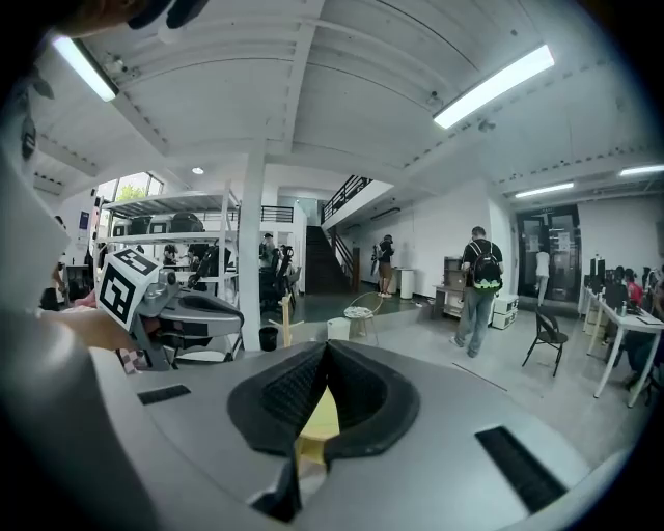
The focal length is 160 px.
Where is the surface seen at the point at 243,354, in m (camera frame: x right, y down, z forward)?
(-1.110, 1.152, 1.676)

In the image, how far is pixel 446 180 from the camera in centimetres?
252.5

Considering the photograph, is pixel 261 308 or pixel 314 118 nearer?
pixel 314 118

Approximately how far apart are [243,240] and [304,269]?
2273 mm

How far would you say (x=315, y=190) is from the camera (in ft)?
23.217

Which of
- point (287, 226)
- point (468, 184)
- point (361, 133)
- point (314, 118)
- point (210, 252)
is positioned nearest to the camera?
point (210, 252)

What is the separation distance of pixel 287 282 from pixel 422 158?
121.10 inches

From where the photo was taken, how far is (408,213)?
12.987ft

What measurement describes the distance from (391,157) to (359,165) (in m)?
0.566

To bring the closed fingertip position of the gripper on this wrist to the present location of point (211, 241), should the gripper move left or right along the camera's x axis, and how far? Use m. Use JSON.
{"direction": "left", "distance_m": 1.244}

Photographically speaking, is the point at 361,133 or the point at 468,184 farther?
the point at 468,184

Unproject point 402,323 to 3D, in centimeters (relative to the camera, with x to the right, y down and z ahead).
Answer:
(131.9, 110.7, 266.1)

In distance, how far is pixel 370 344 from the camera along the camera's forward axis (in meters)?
2.087

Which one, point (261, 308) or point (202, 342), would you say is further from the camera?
point (261, 308)

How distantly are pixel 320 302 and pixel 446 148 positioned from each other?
347.4 centimetres

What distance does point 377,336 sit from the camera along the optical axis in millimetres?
2311

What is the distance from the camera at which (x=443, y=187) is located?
2.792 metres

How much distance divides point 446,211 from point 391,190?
1316 mm

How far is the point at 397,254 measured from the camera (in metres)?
4.356

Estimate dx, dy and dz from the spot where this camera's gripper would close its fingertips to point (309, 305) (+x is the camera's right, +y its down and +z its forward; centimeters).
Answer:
(-41.5, 78.5, 294.4)

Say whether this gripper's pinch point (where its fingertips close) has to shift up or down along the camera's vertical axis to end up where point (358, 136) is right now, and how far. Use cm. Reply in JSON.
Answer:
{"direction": "up", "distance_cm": 178.1}

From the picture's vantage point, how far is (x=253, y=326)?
1.799 meters

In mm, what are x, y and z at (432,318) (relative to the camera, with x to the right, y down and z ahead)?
(2103, 1154, 2831)

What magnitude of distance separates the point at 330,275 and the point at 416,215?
116.80 inches

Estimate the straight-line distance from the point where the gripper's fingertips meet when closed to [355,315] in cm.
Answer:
205.3

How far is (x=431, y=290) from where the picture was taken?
3265 mm

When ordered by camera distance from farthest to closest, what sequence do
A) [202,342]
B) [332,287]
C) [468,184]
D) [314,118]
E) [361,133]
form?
[332,287]
[468,184]
[361,133]
[314,118]
[202,342]
